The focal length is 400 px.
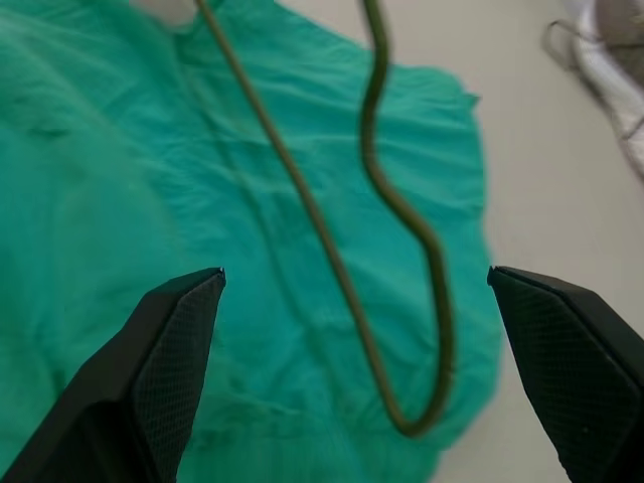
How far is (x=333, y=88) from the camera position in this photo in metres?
0.280

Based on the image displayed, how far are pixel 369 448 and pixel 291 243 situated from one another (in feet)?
0.362

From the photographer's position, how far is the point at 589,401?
6.7cm

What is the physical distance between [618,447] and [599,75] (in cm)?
55.4

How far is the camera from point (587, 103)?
19.13 inches

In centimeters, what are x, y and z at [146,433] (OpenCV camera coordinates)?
(-2.7, 3.0, 6.2)

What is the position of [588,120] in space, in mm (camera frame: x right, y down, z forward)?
(323, -146, 467)

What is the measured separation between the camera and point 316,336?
20.1 centimetres

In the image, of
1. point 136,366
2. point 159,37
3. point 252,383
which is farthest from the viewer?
point 159,37

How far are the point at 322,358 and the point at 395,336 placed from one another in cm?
4.5

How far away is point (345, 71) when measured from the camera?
294 mm

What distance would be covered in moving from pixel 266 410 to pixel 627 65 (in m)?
0.545

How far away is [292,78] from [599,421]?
0.865 ft

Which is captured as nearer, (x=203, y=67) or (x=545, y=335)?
(x=545, y=335)

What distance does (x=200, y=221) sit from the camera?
20.5 cm

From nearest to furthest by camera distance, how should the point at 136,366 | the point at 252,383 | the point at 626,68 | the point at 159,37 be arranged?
the point at 136,366 < the point at 252,383 < the point at 159,37 < the point at 626,68

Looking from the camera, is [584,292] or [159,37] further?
[159,37]

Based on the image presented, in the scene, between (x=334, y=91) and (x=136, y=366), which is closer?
(x=136, y=366)

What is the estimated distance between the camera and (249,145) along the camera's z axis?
23.9 centimetres

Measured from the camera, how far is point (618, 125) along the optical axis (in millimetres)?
464

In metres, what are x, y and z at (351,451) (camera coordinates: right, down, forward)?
(0.016, 0.097, 0.183)

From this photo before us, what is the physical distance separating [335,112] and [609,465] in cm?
25.1

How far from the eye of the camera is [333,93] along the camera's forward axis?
280 mm
